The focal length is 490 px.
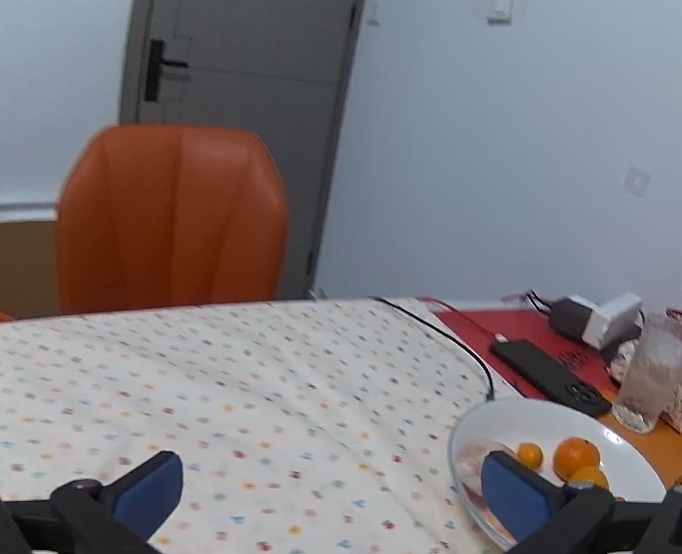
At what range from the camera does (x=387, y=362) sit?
20.53 inches

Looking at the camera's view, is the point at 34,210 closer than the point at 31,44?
No

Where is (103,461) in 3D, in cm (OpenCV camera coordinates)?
(-17.8, 13.3, 31.3)

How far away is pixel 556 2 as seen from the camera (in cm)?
96.8

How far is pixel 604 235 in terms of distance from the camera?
2.996ft

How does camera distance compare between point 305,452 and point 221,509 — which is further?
point 305,452

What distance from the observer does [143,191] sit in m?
0.95

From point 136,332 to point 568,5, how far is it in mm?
1131

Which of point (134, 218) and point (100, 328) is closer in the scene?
point (100, 328)

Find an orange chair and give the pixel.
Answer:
[174, 218]

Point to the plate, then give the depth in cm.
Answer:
[625, 471], 36.1 cm

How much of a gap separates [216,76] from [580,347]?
5.188 feet

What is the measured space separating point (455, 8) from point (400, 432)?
1351 mm

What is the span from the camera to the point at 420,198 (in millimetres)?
1511

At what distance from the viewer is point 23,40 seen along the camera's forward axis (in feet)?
4.32

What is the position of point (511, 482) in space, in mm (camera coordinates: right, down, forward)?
(45, 53, 114)

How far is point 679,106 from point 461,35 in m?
0.73

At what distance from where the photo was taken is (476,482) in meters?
0.33

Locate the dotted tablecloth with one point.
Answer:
[210,402]

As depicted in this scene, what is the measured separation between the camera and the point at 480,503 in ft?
1.03
